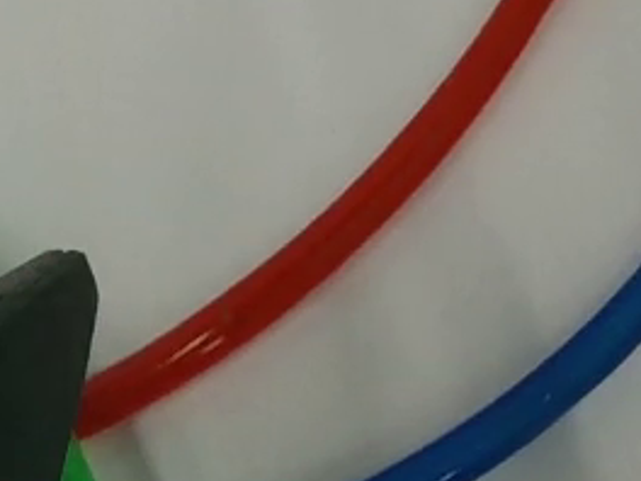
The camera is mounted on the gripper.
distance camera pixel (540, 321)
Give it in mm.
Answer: Roughly 248 mm from the viewpoint.
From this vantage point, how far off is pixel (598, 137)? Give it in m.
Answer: About 0.266 m from the camera.
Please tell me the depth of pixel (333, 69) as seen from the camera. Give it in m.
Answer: Maybe 0.280 m.
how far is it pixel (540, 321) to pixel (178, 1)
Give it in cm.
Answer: Close to 13.3 cm.
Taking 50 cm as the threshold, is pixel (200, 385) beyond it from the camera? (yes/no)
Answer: no
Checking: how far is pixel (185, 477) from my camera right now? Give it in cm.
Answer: Maybe 24.0 cm.
